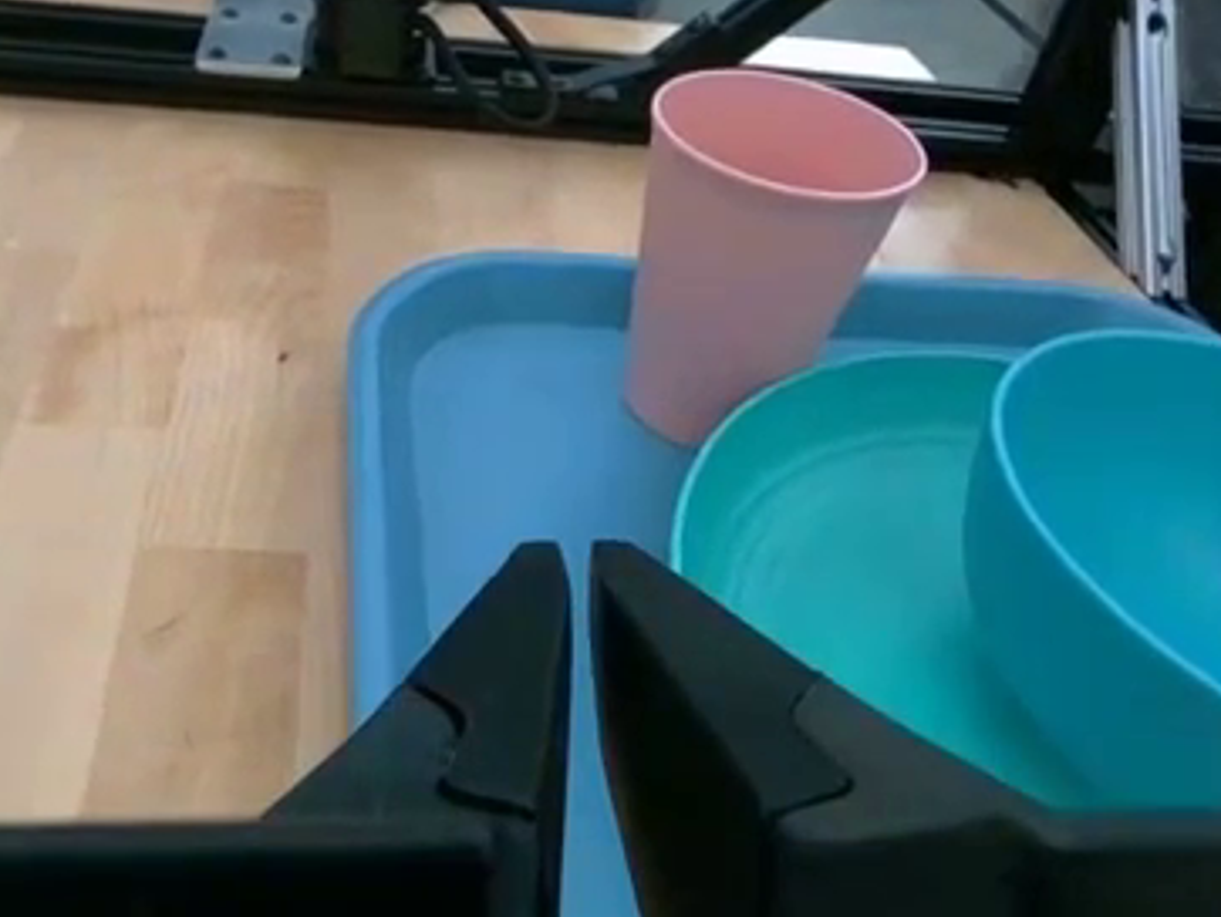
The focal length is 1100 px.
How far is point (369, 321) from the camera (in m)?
0.376
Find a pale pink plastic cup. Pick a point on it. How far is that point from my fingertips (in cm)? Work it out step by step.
Where the fingertips would meet: pixel (565, 576), depth ~ 11.0 cm
Pale pink plastic cup: pixel (743, 288), depth ~ 32.7 cm
Forward = object depth - fingertip depth = 32.7 - 11.0 = 21.7 cm
Right of the fingertips ~ 7.4 cm
Down from the fingertips ~ -4.8 cm
Distance = sqrt(forward**2 + right**2 + down**2) = sqrt(21.7**2 + 7.4**2 + (-4.8)**2) = 23.4 cm
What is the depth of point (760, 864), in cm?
6.1
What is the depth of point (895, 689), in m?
0.292
